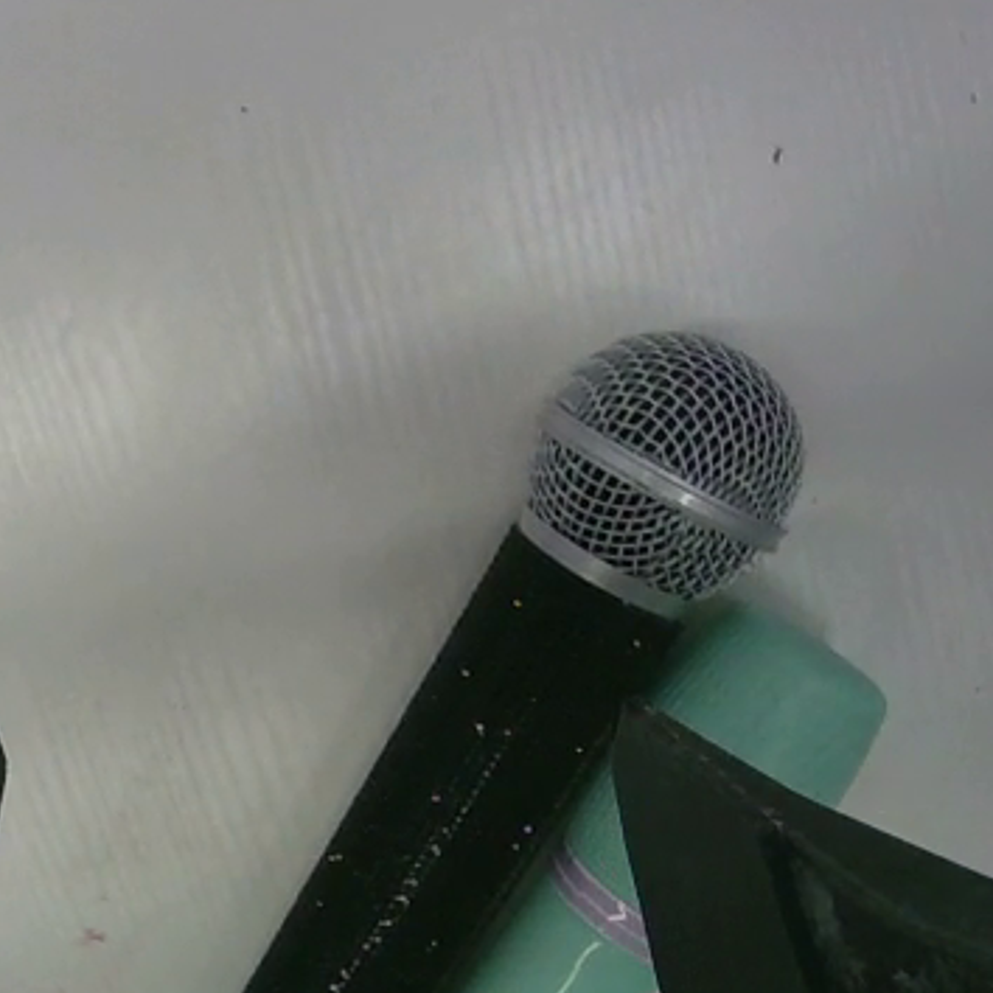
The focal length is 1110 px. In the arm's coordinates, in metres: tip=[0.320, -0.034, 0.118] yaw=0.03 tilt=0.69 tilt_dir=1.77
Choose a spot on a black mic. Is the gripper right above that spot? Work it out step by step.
Black mic: at (669, 458)
Going straight down, the gripper lands at: (387, 591)
Gap right in the image ≈ 0.055 m
Gap up in the image ≈ 0.033 m
Image right, in the arm's axes = (cos(yaw), sin(yaw)) = (cos(0.03), sin(0.03)) = (1.000, 0.030)
Image up, in the arm's axes = (-sin(yaw), cos(yaw)) = (-0.030, 1.000)
Move = gap right × image right + gap up × image up = 0.055 × (1.000, 0.030) + 0.033 × (-0.030, 1.000) = (0.054, 0.035) m
New position = tip + move = (0.320, -0.034) + (0.054, 0.035) = (0.374, 0.001) m
Distance to move = √(0.054² + 0.035²) = 0.064 m
Lined up (within 0.02 m)? 0.064 ≥ 0.02, so no
